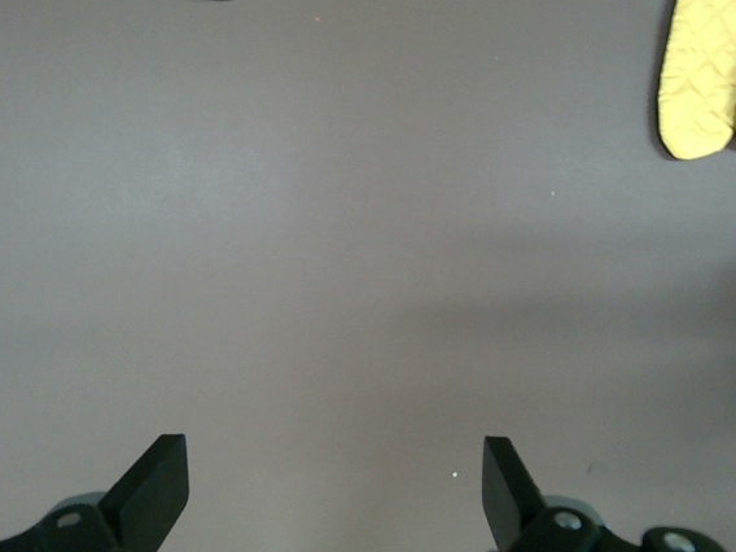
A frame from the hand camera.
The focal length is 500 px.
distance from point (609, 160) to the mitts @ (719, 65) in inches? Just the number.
6.5
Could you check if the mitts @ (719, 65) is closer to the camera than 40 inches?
yes
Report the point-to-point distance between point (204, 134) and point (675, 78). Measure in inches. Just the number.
22.7
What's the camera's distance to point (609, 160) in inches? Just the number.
24.8
